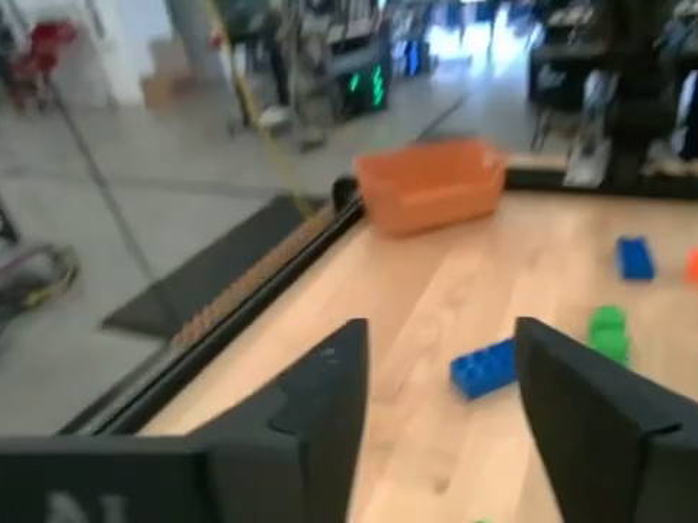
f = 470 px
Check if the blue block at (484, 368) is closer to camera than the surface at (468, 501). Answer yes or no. no
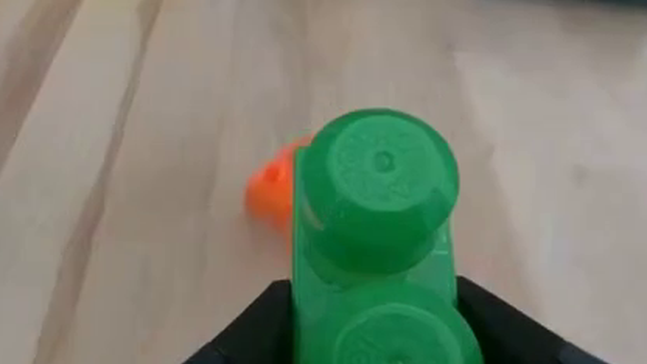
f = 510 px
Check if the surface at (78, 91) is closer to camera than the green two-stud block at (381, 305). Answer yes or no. no
